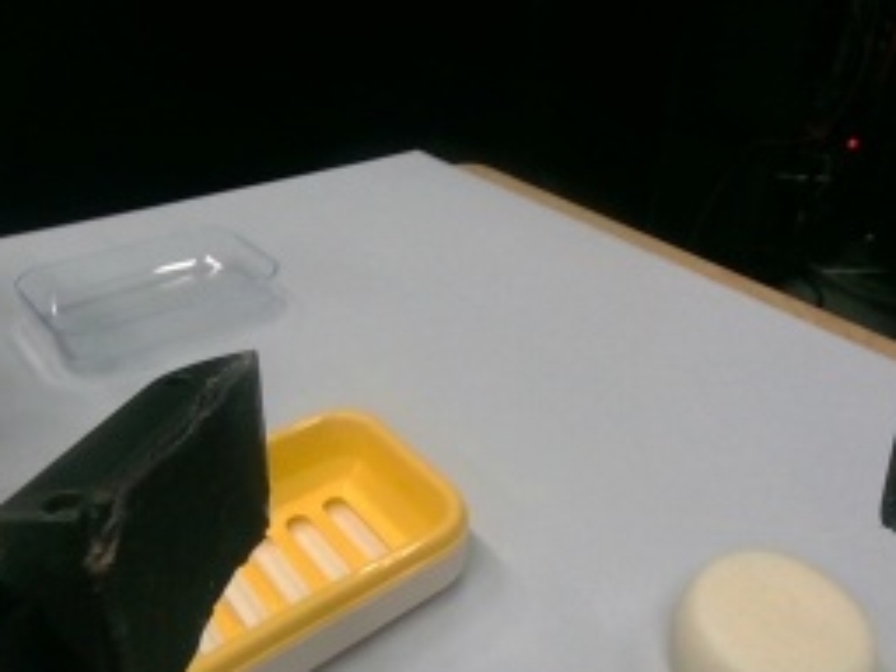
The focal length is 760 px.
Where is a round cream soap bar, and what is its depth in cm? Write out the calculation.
Position in the image: (771, 645)
Edges: (673, 654), (876, 654)
Span in pixels = 876 − 673 = 203 px
True span ≈ 6.4 cm
Depth = focal length × true span ÷ span in pixels = 760 × 6.4 ÷ 203 = 24.0 cm
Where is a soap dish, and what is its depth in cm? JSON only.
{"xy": [358, 589], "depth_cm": 25.5}
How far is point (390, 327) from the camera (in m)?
0.473
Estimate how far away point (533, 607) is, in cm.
29.6
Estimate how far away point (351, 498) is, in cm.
32.4
